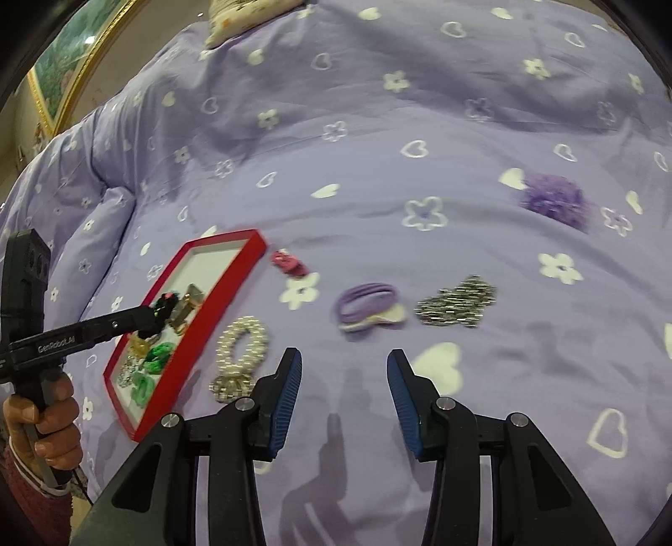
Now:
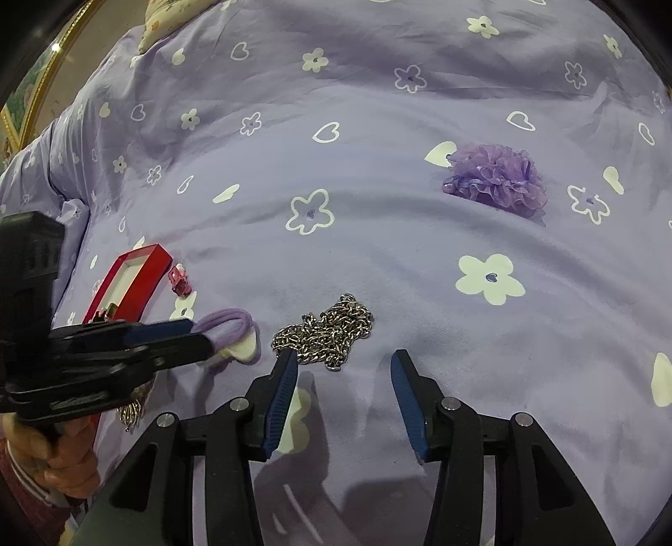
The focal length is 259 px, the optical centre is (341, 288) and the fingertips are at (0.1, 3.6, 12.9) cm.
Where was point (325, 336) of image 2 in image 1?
[461, 304]
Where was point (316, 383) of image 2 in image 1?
[460, 337]
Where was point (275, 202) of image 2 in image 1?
[389, 202]
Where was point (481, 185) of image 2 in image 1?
[550, 204]
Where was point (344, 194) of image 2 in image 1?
[453, 202]
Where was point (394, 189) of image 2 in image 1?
[490, 202]
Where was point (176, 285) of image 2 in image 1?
[291, 267]
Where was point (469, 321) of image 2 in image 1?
[555, 294]
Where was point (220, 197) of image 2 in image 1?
[320, 193]
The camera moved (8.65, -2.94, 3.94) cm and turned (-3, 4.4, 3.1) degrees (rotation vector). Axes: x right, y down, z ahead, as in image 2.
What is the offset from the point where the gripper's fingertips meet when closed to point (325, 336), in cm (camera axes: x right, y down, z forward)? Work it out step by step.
Match in image 1: (461, 304)
Lens distortion: too large to triangulate
Depth by eye ≈ 14.6 cm
Right of the camera = (x − centre x) × depth / focal length = (325 − 341) × 14.6 / 259 = -0.9 cm
Down from the camera = (y − centre y) × depth / focal length = (336 − 288) × 14.6 / 259 = 2.7 cm
Offset = (right, down, depth) − fingertips = (-0.9, 2.7, 14.6) − (0.1, 3.6, 12.9) = (-1.0, -0.9, 1.7) cm
Between the fingers? no
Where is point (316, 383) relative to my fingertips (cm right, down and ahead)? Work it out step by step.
Match in image 1: (460, 337)
Lens distortion: too large to triangulate
Depth by eye ≈ 13.4 cm
Right of the camera ≈ -1.4 cm
Down from the camera ≈ 5.2 cm
Offset = (right, down, depth) − fingertips = (-1.4, 5.2, 13.4) − (0.1, 3.6, 12.9) = (-1.5, 1.6, 0.5) cm
Between the fingers? maybe
